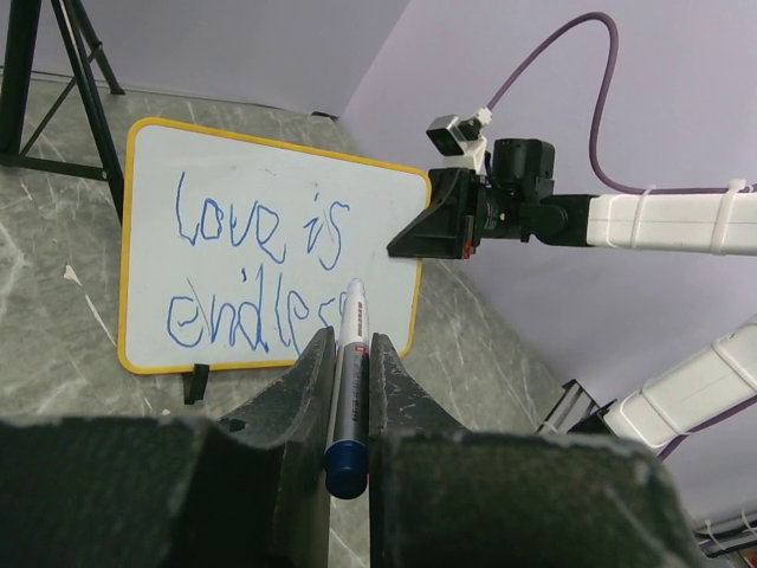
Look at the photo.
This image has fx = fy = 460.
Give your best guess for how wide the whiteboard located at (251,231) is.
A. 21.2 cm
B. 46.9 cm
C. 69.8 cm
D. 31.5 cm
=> A. 21.2 cm
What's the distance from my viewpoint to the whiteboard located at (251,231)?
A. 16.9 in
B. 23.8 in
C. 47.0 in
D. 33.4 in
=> A. 16.9 in
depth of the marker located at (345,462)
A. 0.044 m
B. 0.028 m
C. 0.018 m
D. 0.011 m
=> A. 0.044 m
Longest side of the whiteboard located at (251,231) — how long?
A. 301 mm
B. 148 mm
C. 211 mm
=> A. 301 mm
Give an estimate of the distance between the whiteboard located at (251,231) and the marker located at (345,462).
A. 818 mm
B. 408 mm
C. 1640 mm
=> B. 408 mm
